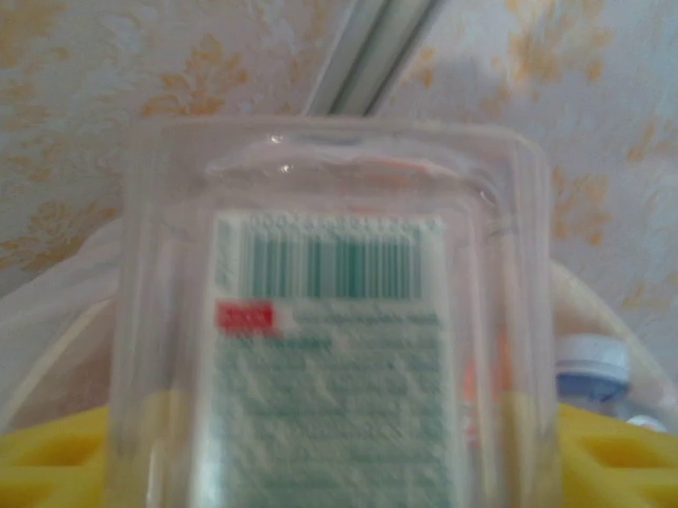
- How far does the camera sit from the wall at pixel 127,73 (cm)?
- 14.9 cm.
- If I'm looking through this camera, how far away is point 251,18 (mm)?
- 175 mm.
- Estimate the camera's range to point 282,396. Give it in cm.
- 5.6 cm.
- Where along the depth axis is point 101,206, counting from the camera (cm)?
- 19.6 cm.
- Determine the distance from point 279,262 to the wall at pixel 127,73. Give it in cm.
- 13.1 cm.
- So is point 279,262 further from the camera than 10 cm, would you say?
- No.
